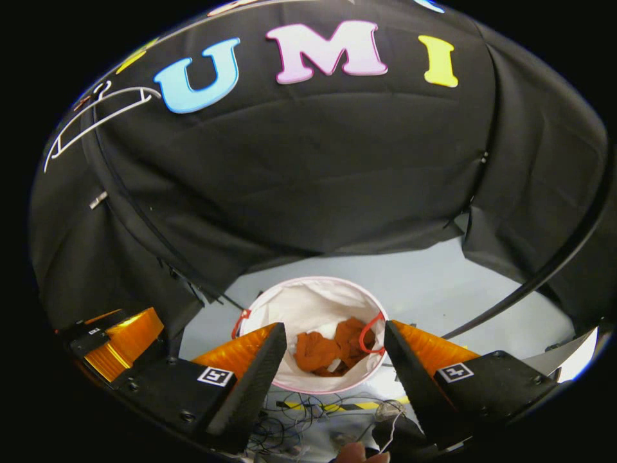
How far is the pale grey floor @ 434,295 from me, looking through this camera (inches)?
34.6 in
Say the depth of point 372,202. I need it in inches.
32.2 in
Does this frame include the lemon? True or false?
false
